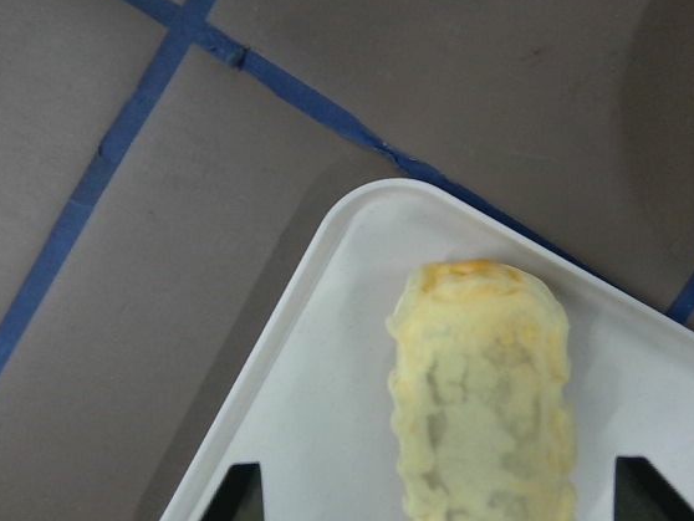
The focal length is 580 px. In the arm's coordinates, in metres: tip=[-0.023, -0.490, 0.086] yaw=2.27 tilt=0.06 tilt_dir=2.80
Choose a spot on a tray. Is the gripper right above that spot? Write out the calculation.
Tray: at (656, 393)
Where the gripper would land: (418, 412)
Error right in the picture ≈ 0.108 m
Error up in the picture ≈ -0.010 m (measured in the arm's xy plane; from this camera angle, the point appears above the landing spot)
Picture right, in the arm's axes = (cos(yaw), sin(yaw)) = (cos(2.27), sin(2.27)) = (-0.644, 0.765)
Picture up, in the arm's axes = (-sin(yaw), cos(yaw)) = (-0.765, -0.644)
Move = error right × picture right + error up × picture up = 0.108 × (-0.644, 0.765) + (-0.010) × (-0.765, -0.644) = (-0.062, 0.089) m
New position = tip + move = (-0.023, -0.490) + (-0.062, 0.089) = (-0.085, -0.401) m
Length of the move = √((-0.062)² + 0.089²) = 0.108 m
Lined up (within 0.02 m)? 0.108 ≥ 0.02, so no
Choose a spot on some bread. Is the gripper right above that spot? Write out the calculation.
Bread: at (481, 418)
Where the gripper would land: (418, 412)
Error right in the picture ≈ 0.023 m
Error up in the picture ≈ -0.002 m
Picture right, in the arm's axes = (cos(yaw), sin(yaw)) = (cos(2.27), sin(2.27)) = (-0.644, 0.765)
Picture up, in the arm's axes = (-sin(yaw), cos(yaw)) = (-0.765, -0.644)
Move = error right × picture right + error up × picture up = 0.023 × (-0.644, 0.765) + (-0.002) × (-0.765, -0.644) = (-0.013, 0.019) m
New position = tip + move = (-0.023, -0.490) + (-0.013, 0.019) = (-0.036, -0.471) m
Length of the move = √((-0.013)² + 0.019²) = 0.023 m
Lined up (within 0.02 m)? 0.023 ≥ 0.02, so no
